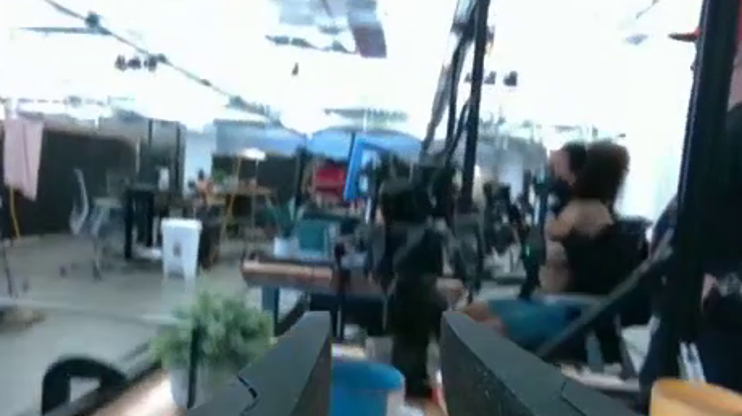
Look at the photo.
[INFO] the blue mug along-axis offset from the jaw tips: 11.8 inches
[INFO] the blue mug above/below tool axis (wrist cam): 9.9 inches down
